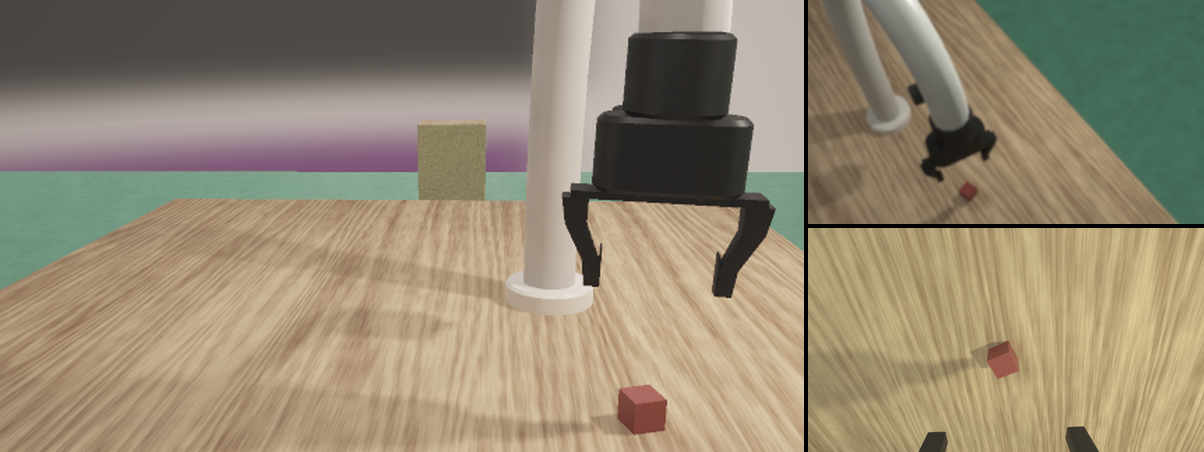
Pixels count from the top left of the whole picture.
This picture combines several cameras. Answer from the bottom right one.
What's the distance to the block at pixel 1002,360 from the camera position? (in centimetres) Roughly 18.8cm from the viewpoint.
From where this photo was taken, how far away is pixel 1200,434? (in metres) Approximately 0.272m.
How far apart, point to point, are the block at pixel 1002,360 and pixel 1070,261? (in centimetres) About 10.7cm apart.
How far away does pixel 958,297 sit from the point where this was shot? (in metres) I'd estimate 0.185m.
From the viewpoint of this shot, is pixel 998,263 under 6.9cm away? nope
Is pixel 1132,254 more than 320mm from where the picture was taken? nope
